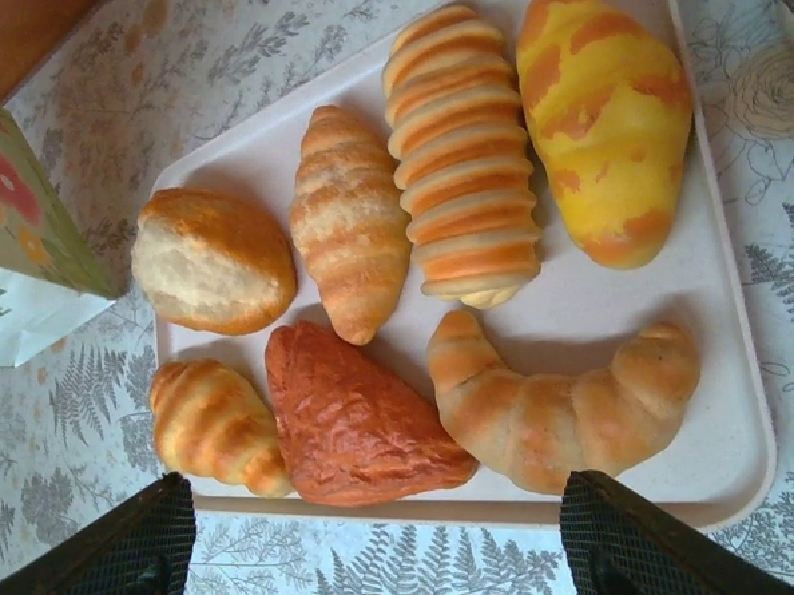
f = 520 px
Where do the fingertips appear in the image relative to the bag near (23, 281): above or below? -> Below.
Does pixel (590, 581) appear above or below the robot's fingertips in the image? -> Below.
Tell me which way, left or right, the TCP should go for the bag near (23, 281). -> Left.
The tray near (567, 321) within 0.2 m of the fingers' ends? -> Yes.
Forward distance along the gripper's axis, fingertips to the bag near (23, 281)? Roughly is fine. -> Roughly 0.29 m.
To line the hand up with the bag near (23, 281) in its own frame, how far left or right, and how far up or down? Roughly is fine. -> Left: 0.27 m, down: 0.08 m.
